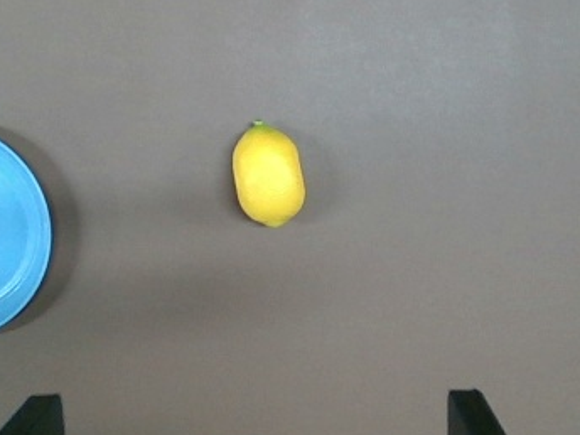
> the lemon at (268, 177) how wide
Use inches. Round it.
Somewhere near 2 in.
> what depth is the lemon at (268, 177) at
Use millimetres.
Around 543 mm.
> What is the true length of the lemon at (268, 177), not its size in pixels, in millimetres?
Probably 92 mm.
